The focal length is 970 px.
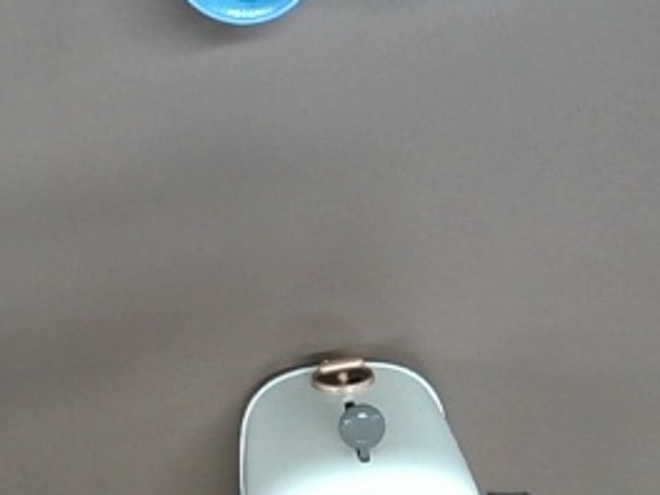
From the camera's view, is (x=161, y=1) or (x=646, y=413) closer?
(x=161, y=1)

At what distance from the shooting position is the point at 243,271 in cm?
64.0

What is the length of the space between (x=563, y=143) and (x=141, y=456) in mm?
351

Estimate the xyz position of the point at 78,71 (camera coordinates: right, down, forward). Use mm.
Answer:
(-160, -112, 602)

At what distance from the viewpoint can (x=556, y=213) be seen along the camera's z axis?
64.5cm

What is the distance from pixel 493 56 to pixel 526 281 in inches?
5.93

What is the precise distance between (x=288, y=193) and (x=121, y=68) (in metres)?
0.134

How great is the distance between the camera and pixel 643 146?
637 mm

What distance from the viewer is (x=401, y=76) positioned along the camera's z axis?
2.021 feet

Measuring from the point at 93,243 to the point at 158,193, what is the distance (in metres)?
0.055

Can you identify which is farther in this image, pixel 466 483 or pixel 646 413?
pixel 646 413

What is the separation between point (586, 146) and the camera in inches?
24.99

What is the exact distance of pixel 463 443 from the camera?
680 millimetres

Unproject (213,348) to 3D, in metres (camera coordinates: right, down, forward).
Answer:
(-0.078, 0.067, 0.652)

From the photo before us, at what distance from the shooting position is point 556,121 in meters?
0.630

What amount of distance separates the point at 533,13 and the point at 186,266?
0.276 metres

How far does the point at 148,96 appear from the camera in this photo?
1.996ft

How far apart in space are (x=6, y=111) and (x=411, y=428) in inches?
12.54

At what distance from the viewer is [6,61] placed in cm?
59.7

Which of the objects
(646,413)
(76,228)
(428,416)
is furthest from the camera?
(646,413)

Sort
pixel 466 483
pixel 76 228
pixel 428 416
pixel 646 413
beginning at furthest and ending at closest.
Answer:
pixel 646 413
pixel 76 228
pixel 428 416
pixel 466 483

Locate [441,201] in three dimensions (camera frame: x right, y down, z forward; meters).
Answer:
(0.072, -0.031, 0.637)
